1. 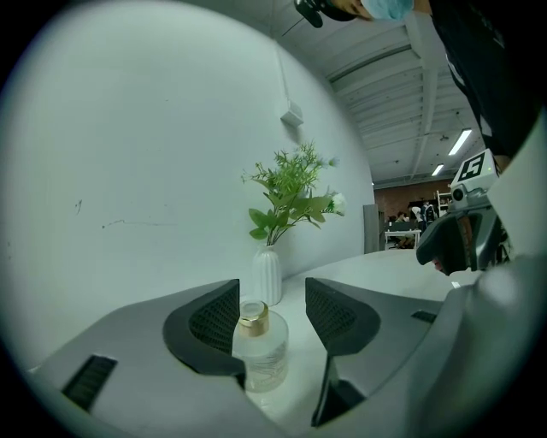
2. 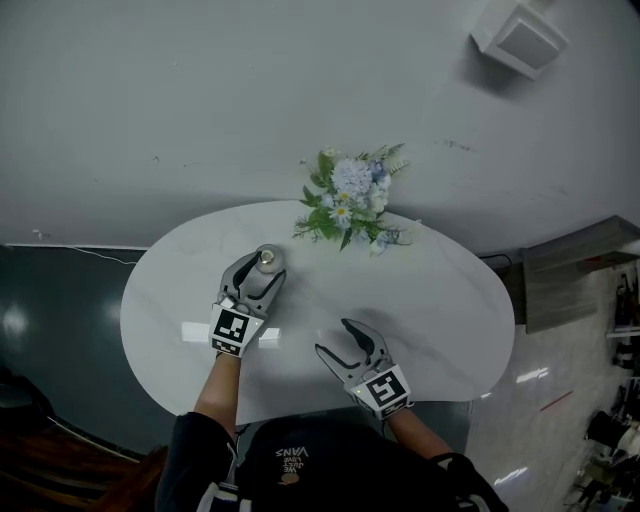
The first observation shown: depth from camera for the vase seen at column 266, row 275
It's 9.5 inches away.

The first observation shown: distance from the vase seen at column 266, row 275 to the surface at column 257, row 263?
It's about 1.2 inches.

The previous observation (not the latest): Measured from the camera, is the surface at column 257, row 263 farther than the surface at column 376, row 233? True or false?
False

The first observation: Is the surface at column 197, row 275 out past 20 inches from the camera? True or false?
False

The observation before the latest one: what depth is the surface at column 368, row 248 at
41.8 inches from the camera.

